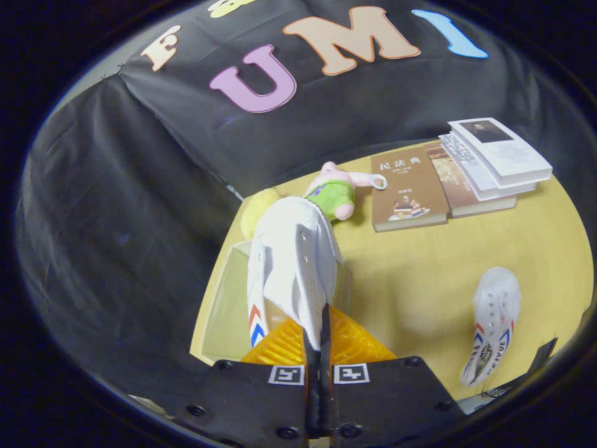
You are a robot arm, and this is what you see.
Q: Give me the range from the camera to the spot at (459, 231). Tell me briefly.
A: The distance between the lens and the spot at (459, 231) is 31.5 centimeters.
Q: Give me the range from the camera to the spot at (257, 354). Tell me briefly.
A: The distance between the lens and the spot at (257, 354) is 8.1 centimeters.
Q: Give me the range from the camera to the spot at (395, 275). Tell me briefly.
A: The distance between the lens and the spot at (395, 275) is 34.9 centimeters.
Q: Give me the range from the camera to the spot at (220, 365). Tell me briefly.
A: The distance between the lens and the spot at (220, 365) is 6.3 centimeters.
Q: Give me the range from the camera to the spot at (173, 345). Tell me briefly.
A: The distance between the lens and the spot at (173, 345) is 54.7 centimeters.
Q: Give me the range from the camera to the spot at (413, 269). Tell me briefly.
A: The distance between the lens and the spot at (413, 269) is 33.4 centimeters.
